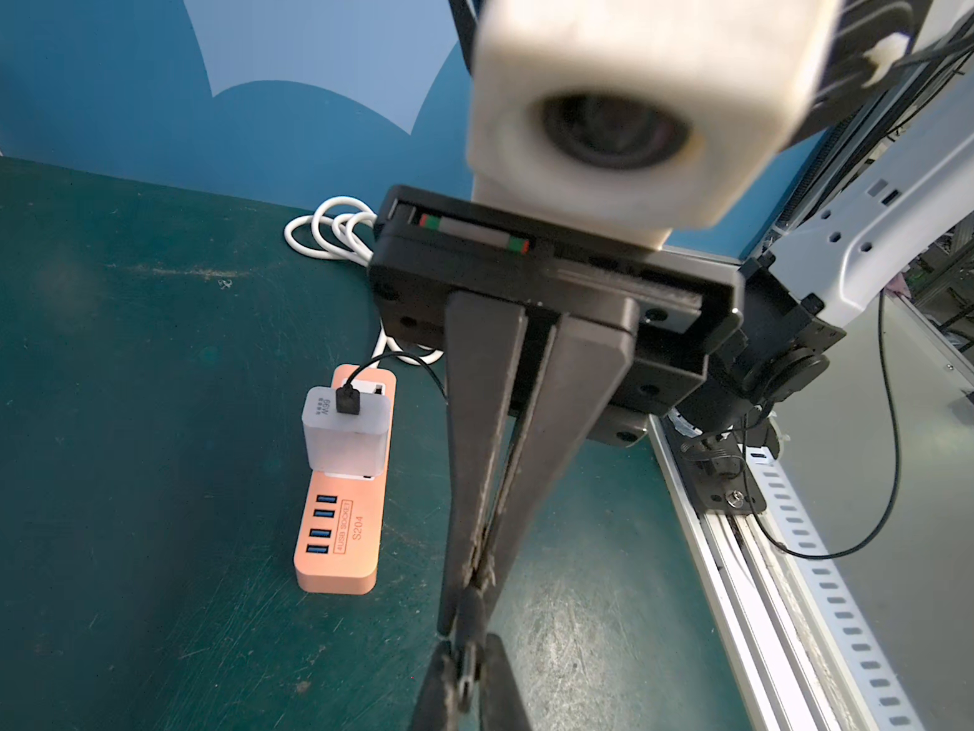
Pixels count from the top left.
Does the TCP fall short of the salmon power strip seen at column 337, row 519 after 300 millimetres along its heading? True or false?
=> False
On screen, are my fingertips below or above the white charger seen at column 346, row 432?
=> Below
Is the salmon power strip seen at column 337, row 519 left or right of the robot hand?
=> left
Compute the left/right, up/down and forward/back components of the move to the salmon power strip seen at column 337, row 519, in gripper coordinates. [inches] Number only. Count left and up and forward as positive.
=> [+3.2, -3.6, +5.6]
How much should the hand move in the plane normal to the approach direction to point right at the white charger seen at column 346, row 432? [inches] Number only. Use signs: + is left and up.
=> [+2.8, -1.5]
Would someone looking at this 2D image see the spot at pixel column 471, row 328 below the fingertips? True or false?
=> False
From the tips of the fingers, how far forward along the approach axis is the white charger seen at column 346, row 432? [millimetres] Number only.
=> 153
